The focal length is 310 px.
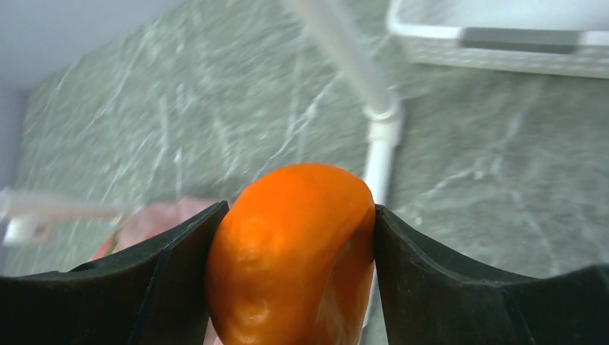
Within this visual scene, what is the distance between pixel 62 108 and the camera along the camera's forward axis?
0.67m

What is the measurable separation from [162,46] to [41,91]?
1.331 ft

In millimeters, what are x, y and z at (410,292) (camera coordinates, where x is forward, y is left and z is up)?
(89, -29, -35)

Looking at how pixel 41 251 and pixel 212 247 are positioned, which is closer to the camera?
pixel 212 247

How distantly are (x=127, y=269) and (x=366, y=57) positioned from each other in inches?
8.41

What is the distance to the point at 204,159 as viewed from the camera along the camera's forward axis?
46.4 cm

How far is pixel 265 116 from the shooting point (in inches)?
16.95

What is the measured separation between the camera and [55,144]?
25.78 inches

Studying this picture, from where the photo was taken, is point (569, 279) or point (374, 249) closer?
point (569, 279)

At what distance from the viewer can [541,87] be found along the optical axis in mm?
296

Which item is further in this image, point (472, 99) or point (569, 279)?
point (472, 99)

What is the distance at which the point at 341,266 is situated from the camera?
0.362 feet

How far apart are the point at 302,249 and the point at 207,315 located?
54 millimetres

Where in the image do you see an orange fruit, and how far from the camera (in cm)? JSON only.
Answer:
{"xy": [294, 251], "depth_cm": 9.5}

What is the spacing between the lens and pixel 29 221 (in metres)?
0.37

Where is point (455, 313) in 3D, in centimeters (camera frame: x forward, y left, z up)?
(6.2, -2.9, -2.8)

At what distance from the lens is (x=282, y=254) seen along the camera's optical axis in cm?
9.4

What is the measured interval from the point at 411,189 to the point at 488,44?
0.493 feet
